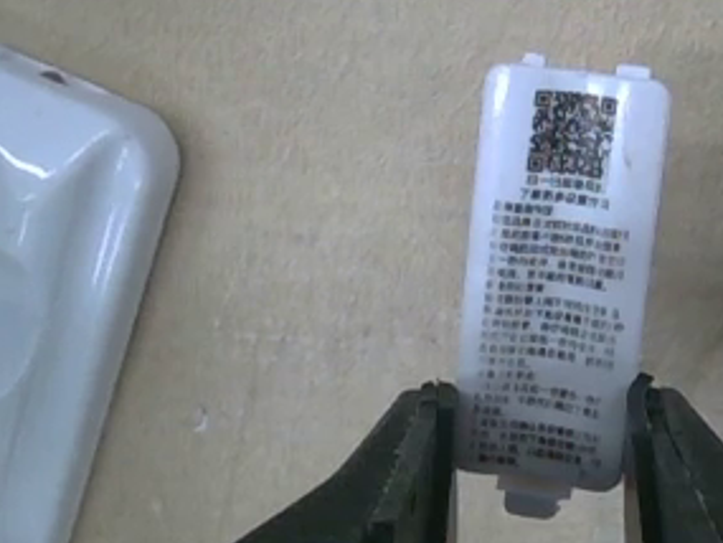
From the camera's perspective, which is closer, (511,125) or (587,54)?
(511,125)

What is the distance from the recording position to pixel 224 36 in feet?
0.633

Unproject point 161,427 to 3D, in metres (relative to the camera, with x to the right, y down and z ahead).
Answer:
(-0.036, 0.029, 0.219)

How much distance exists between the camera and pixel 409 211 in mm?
192

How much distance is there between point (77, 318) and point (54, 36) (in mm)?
50

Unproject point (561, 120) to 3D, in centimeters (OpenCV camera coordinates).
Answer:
(2.5, -1.9, 13.6)

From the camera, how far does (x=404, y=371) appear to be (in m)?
0.201

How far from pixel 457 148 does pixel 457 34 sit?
0.019m

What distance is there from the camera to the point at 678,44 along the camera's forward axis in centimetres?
16.9

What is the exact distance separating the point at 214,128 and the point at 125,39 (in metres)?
0.022

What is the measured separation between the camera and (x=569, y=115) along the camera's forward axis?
0.446ft

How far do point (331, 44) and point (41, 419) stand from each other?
80mm

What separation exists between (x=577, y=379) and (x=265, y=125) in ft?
0.260

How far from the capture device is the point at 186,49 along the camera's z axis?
0.642 ft

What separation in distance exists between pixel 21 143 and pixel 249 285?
4.5 cm

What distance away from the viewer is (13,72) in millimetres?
195

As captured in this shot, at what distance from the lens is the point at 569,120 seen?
136 millimetres

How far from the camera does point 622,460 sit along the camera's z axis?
0.143 metres

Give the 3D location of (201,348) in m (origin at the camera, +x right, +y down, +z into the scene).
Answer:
(-0.028, 0.014, 0.212)
